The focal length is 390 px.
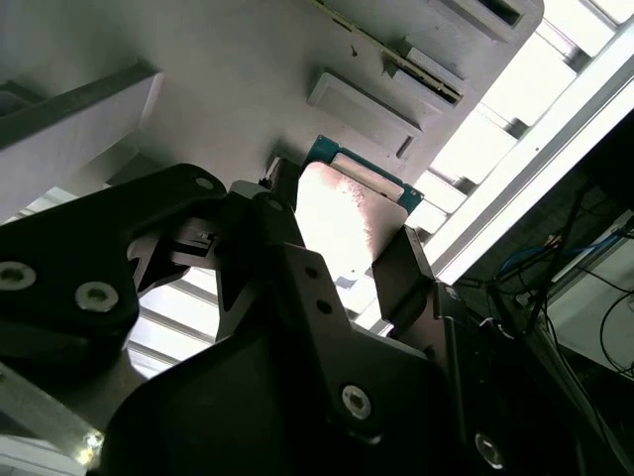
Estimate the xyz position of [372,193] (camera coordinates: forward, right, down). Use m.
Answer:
(0.147, 0.021, -0.015)

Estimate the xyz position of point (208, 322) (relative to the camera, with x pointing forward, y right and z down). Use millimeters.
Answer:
(291, -80, 65)

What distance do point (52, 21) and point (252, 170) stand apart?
0.115m

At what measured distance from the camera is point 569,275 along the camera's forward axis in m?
1.115

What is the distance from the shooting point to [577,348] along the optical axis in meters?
1.279

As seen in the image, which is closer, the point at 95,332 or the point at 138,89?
the point at 95,332

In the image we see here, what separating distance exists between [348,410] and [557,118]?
0.205 metres

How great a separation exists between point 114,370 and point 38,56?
0.194m

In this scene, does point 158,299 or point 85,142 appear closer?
point 85,142

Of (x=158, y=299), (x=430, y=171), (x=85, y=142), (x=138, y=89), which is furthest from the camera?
(x=158, y=299)

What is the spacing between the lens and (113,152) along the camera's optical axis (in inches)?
8.47

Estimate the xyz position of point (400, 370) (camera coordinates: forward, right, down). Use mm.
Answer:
(82, 18, 28)

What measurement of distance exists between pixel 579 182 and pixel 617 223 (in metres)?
0.238

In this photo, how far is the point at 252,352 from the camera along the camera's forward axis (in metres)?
0.075

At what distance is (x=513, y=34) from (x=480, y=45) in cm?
2.5

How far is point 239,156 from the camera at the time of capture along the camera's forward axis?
0.701ft

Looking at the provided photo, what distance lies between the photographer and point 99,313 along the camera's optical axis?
6.6 cm

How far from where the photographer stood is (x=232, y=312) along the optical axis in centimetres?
10.4

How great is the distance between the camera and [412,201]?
6.13 inches

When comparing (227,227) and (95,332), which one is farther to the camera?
(227,227)

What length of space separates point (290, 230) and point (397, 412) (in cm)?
5.6

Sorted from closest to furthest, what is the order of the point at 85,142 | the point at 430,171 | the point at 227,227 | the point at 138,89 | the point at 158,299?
the point at 227,227 → the point at 85,142 → the point at 138,89 → the point at 430,171 → the point at 158,299

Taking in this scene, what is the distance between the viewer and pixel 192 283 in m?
0.272
